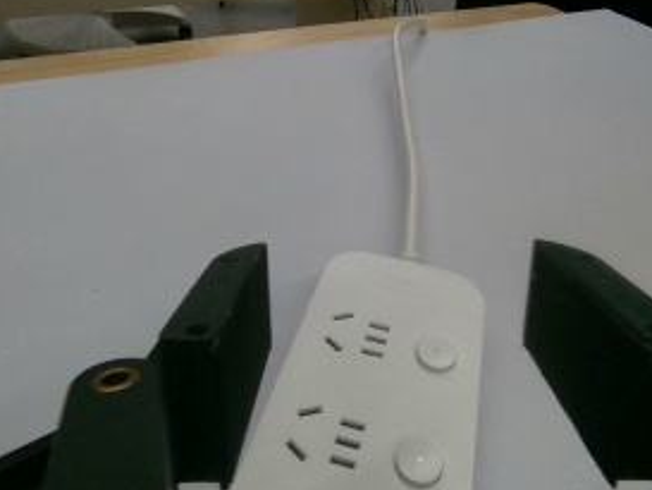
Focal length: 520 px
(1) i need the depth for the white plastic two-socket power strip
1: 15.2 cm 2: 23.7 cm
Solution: 1
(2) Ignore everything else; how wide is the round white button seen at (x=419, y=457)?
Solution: 1.4 cm
